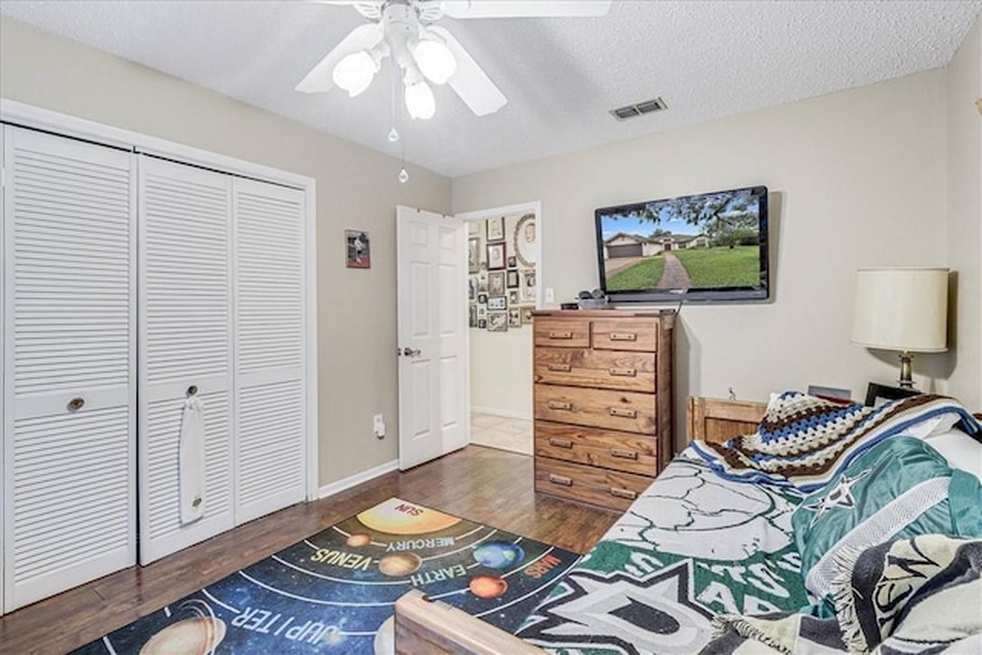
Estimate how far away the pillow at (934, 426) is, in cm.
154.5
